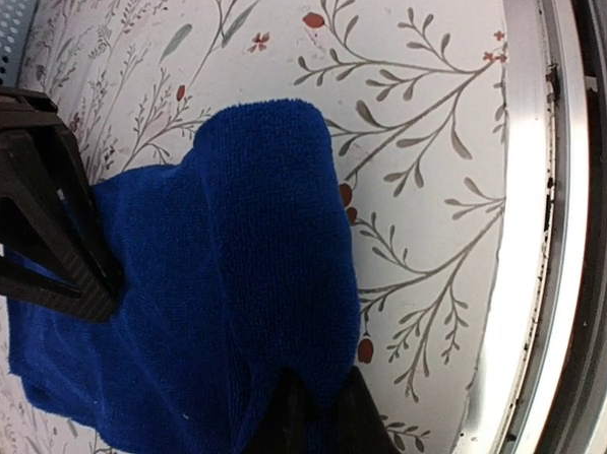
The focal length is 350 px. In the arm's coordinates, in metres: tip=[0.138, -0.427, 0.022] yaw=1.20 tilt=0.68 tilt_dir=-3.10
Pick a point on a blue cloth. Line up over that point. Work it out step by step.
Blue cloth: at (229, 240)
Spot straight below the gripper: (321, 380)
Offset right in the picture: about -0.018 m
Offset up in the picture: about 0.041 m
Picture right, in the arm's axes = (cos(yaw), sin(yaw)) = (cos(1.20), sin(1.20)) = (0.362, 0.932)
Picture up, in the arm's axes = (-sin(yaw), cos(yaw)) = (-0.932, 0.362)
Move = offset right * picture right + offset up * picture up = -0.018 * (0.362, 0.932) + 0.041 * (-0.932, 0.362) = (-0.045, -0.002) m
New position = tip + move = (0.138, -0.427) + (-0.045, -0.002) = (0.093, -0.429) m
Length of the move = sqrt((-0.045)^2 + (-0.002)^2) = 0.045 m
Lined up to begin with (within 0.02 m)? 0.045 >= 0.02, so no
